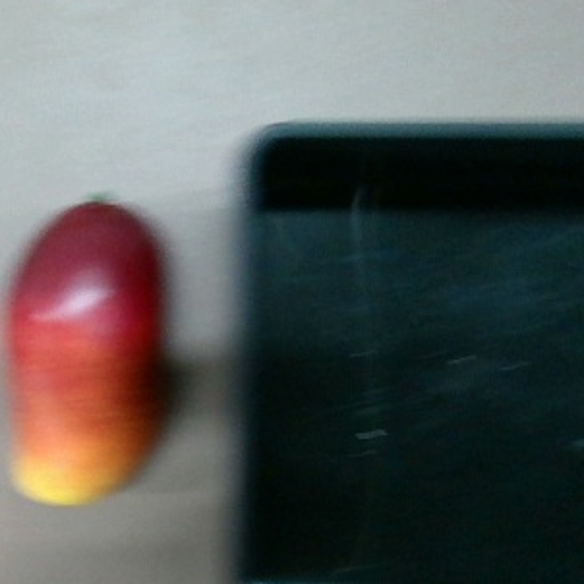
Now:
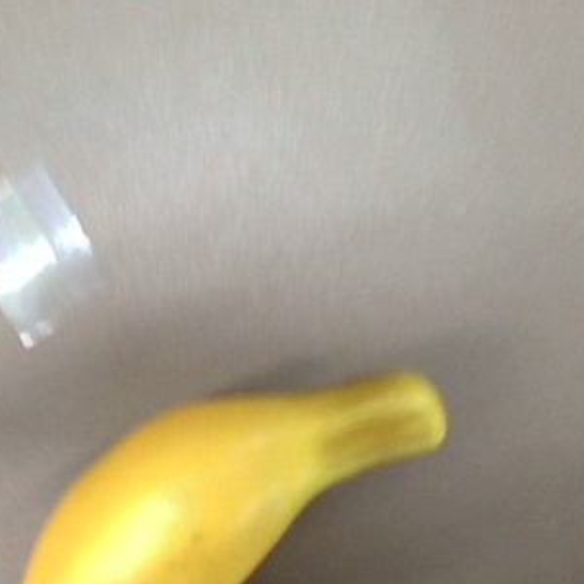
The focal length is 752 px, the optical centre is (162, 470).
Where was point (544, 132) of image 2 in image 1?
out of view
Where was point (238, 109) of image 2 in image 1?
out of view
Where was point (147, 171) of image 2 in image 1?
out of view
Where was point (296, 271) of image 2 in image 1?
out of view
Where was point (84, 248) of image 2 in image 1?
out of view
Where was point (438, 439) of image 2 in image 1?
out of view
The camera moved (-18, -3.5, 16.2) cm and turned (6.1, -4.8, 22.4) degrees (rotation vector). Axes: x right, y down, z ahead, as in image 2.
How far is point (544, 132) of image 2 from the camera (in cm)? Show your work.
Same point in image 1: out of view, so can't triangulate
Depth by eye ≈ 14.9 cm
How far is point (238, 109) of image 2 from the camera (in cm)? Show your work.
Same point in image 1: out of view, so can't triangulate
Depth by eye ≈ 14.9 cm
